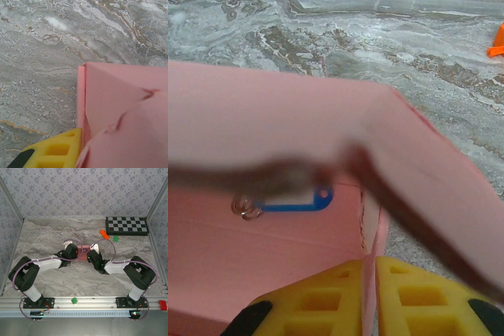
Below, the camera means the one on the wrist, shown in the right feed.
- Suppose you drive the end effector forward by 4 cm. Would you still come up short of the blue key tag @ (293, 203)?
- yep
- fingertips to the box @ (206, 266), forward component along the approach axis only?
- 0.047 m
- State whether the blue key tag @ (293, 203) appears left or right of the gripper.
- left
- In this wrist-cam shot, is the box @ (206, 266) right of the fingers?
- nope
